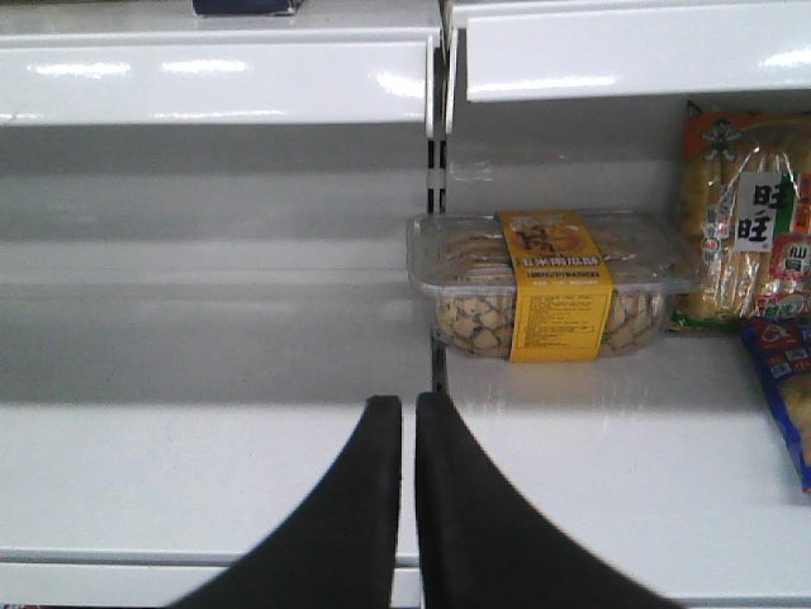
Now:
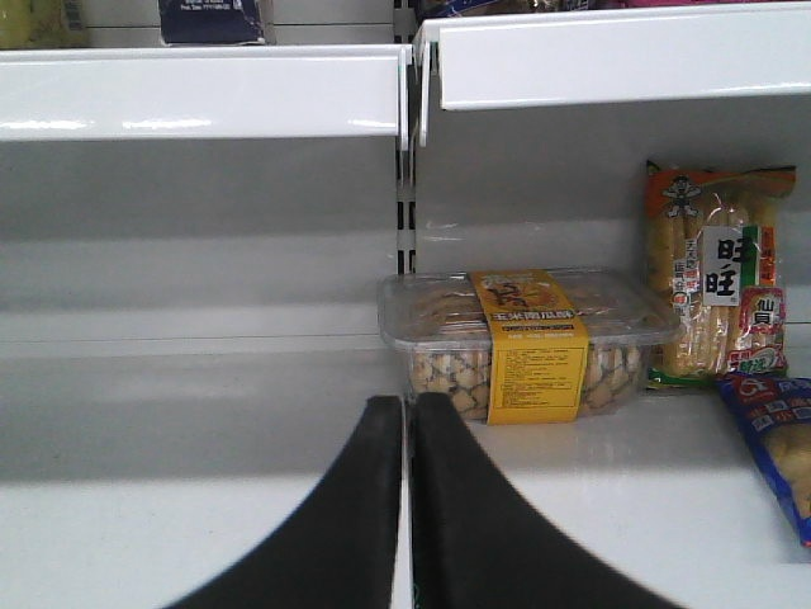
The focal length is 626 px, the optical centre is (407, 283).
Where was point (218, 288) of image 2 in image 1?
[253, 222]
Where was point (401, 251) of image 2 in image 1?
[430, 190]
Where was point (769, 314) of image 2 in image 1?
[801, 261]
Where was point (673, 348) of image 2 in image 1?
[699, 293]
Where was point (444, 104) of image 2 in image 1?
[469, 96]
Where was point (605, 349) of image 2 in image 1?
[629, 295]
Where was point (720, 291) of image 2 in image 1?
[752, 237]
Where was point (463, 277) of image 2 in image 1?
[492, 217]
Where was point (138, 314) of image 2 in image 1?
[179, 244]
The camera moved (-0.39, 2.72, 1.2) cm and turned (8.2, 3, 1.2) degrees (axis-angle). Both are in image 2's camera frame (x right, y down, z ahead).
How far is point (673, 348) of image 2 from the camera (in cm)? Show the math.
Same point in image 1: (699, 293)
Lens distortion: small
Without the rotation = (699, 293) rotated by (-8.2, -3, -1.2) degrees = (664, 376)
Disparity in y = 376 - 348 = 28 px
Pixels from centre = 376 - 283 = 93 px
Depth = (focal length * move down - pixels from centre * move ahead) / disparity = (626 * 2.72 - 93 * 1.2) / 28 = (1702.72 - 111.6) / 28 = 1591.12 / 28 = 56.8 cm
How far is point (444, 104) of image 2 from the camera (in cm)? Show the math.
Same point in image 1: (469, 96)
Lens distortion: small
Without the rotation = (469, 96) rotated by (-8.2, -3, -1.2) degrees = (432, 190)
Disparity in y = 190 - 104 = 86 px
Pixels from centre = 190 - 283 = -93 px
Depth = (focal length * move down - pixels from centre * move ahead) / disparity = (626 * 2.72 - (-93) * 1.2) / 86 = (1702.72 - (-111.6)) / 86 = 1814.32 / 86 = 21.1 cm
